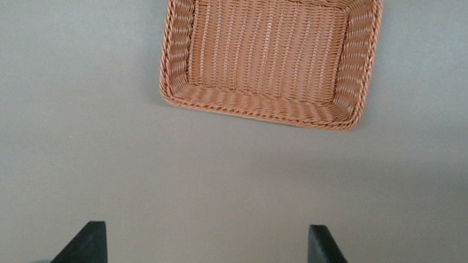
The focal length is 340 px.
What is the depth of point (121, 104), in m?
0.638
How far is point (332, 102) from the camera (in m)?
0.627
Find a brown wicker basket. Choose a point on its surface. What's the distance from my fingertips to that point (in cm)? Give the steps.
Where the fingertips would meet: at (208, 243), depth ≈ 16.4 cm
Brown wicker basket: at (273, 43), depth ≈ 61.6 cm
Ahead = object depth - fingertip depth = 61.6 - 16.4 = 45.2 cm
Right of the fingertips ≈ 8.9 cm
Down from the fingertips ≈ -18.8 cm
Distance = √(ahead² + right² + down²) = √(45.2² + 8.9² + (-18.8)²) = 49.8 cm
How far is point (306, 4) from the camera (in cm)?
60.5
